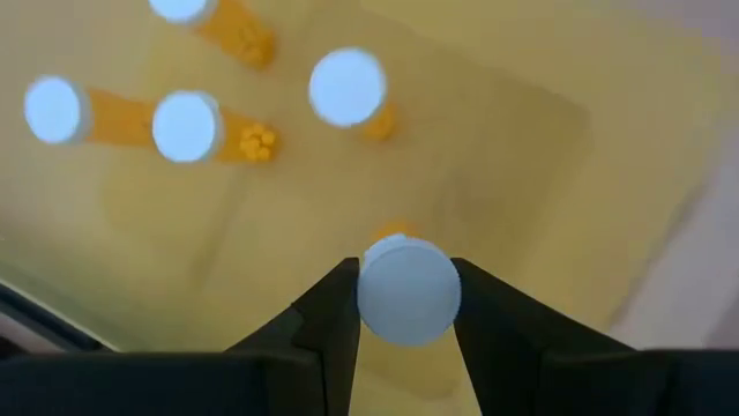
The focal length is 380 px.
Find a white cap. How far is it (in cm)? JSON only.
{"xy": [407, 288], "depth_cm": 9.5}
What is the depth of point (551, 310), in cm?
7.3
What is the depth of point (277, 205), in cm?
20.4
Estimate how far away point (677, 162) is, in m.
0.175
